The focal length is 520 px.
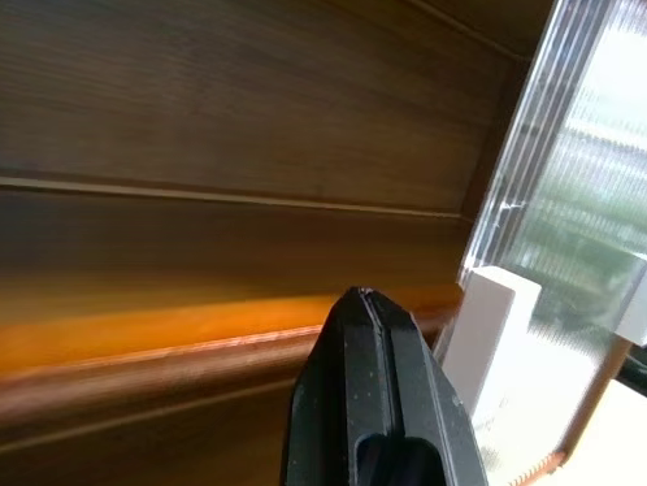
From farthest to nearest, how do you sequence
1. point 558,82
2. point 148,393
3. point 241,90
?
point 241,90
point 558,82
point 148,393

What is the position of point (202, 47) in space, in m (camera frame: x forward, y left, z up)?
(0.272, 0.063, 0.102)

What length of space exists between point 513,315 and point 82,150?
0.215m

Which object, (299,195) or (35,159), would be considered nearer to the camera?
(35,159)

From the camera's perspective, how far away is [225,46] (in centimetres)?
28.0

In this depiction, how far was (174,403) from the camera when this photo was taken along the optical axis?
12.3 centimetres

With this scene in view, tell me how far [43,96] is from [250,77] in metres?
0.109

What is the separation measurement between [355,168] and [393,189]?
0.049 meters

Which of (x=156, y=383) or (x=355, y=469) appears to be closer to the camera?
(x=355, y=469)

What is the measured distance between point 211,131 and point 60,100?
0.081m

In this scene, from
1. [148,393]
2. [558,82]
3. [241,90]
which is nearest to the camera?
[148,393]

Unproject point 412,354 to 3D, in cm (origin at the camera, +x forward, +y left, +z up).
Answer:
(8.5, -1.5, -1.9)

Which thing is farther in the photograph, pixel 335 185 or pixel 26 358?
pixel 335 185

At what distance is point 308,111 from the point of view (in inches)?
13.20

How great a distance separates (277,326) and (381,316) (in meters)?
0.061

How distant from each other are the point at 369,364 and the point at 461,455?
0.74 inches

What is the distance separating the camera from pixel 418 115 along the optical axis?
1.323 feet

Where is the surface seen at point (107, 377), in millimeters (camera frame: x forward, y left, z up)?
(109, 46, -29)

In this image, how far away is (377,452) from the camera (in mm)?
69

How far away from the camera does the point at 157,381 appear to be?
0.117 metres

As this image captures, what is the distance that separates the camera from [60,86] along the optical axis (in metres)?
0.237

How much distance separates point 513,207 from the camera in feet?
0.659

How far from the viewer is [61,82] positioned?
0.237 metres
